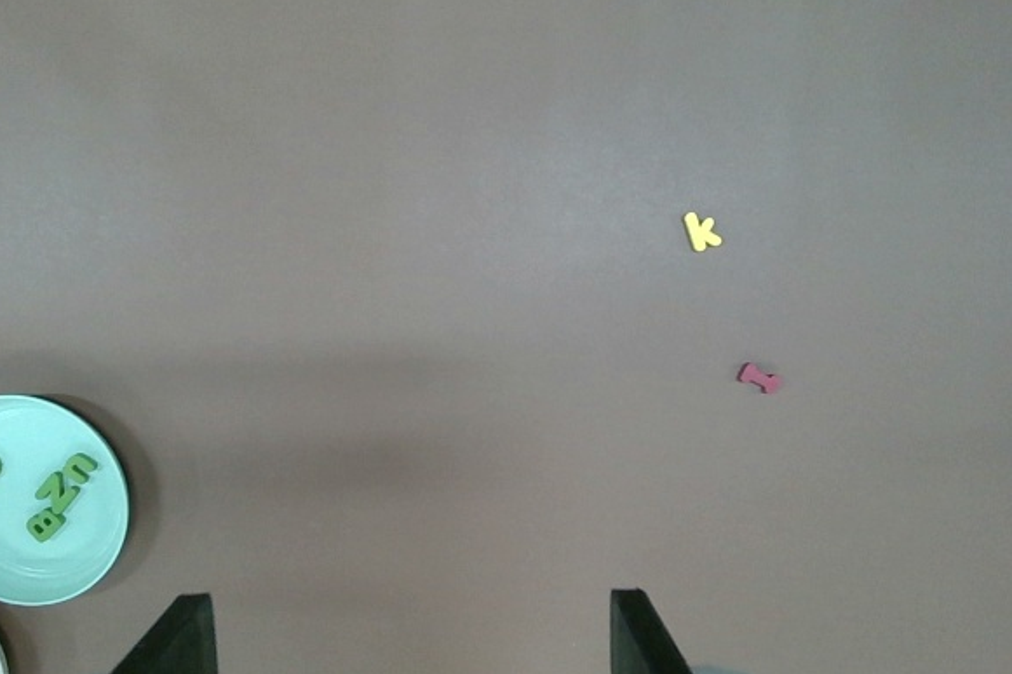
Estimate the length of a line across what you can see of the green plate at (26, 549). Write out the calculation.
Actual size ~ 19.3 cm
Edges: (21, 396), (21, 603)
Apparent size = 603 - 396 = 207 px
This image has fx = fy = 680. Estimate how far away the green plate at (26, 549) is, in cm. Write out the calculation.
Distance from the camera = focal length * actual size / apparent size = 680 * 19.3 / 207 = 63.4 cm
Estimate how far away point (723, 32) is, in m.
0.546
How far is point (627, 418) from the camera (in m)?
0.591
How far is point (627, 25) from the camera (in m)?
0.550
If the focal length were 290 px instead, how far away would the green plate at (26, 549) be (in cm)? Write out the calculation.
Distance from the camera = focal length * actual size / apparent size = 290 * 19.3 / 207 = 27.0 cm
